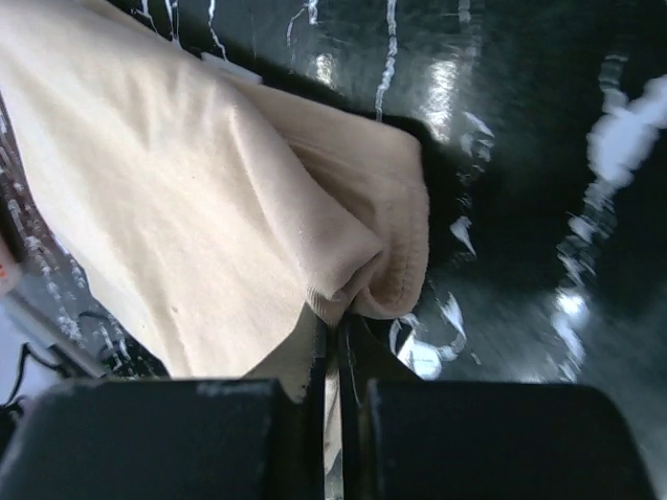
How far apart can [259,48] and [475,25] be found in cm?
8.2

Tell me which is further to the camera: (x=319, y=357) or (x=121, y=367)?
(x=121, y=367)

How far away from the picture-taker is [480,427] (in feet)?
0.10

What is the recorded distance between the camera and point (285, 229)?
136mm

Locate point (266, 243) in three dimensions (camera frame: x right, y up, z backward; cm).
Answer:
(-2.7, 0.3, -16.8)

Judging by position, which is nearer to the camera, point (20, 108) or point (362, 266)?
point (362, 266)

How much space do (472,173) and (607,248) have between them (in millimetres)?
43

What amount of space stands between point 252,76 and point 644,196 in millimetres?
137

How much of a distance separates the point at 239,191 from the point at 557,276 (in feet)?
0.39

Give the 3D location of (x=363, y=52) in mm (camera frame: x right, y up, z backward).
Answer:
(10, 63, -130)

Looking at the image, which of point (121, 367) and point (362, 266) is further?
point (121, 367)

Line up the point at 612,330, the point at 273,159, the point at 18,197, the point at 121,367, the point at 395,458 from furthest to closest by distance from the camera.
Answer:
the point at 121,367 > the point at 18,197 > the point at 273,159 > the point at 612,330 > the point at 395,458

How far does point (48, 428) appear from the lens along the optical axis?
1.26 inches

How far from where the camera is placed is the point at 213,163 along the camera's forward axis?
0.17 m

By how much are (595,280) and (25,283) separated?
64.4 centimetres

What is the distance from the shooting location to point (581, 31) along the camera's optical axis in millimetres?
96

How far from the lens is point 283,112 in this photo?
0.15 meters

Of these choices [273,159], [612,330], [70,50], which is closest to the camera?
[612,330]

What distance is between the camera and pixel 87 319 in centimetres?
44.1

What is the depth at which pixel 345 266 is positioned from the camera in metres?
0.12

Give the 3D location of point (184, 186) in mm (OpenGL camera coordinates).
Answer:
(-67, 29, -186)

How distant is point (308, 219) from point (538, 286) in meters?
0.08

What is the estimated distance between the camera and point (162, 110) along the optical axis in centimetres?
17.3
